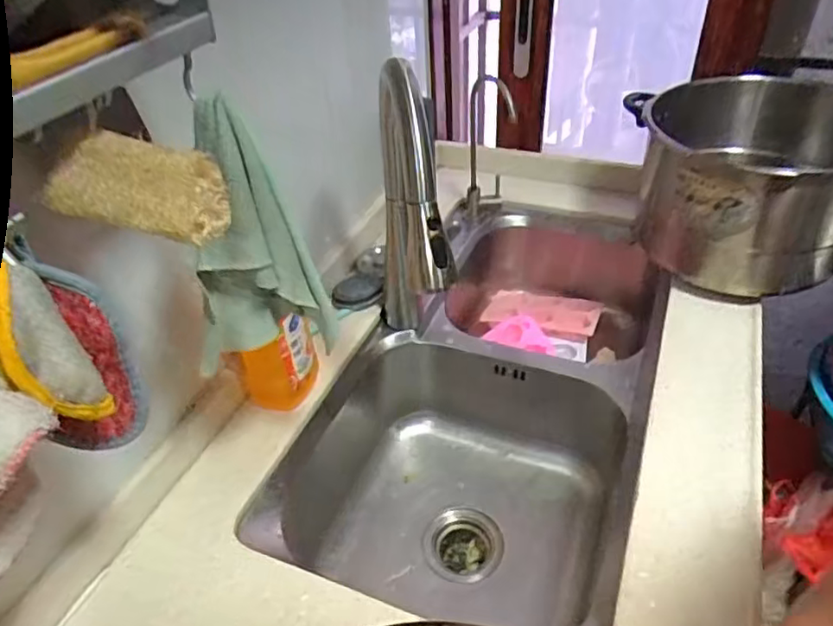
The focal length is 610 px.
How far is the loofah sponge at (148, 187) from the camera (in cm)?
38.8
